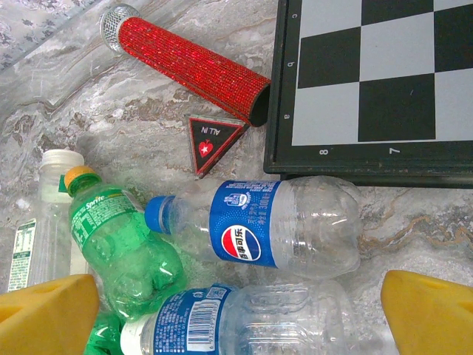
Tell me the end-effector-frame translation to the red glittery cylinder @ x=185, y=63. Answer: 4.6 centimeters left, 5.5 centimeters up, 20.3 centimeters forward
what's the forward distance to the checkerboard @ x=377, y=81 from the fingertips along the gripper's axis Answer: 11.4 centimeters
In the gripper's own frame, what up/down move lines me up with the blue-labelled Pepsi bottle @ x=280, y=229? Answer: 2.3 centimeters down
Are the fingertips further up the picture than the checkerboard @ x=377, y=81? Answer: no
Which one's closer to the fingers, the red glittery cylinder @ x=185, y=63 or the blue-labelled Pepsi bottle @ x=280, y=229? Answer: the blue-labelled Pepsi bottle
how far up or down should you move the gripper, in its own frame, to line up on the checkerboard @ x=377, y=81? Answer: 5.0 centimeters up
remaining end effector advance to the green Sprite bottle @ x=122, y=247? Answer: 10.5 centimeters
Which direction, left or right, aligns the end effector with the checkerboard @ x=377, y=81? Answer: right
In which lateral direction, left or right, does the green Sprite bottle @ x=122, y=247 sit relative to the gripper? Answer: left
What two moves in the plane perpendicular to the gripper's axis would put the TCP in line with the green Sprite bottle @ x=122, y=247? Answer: 8.8 centimeters left, 6.9 centimeters down
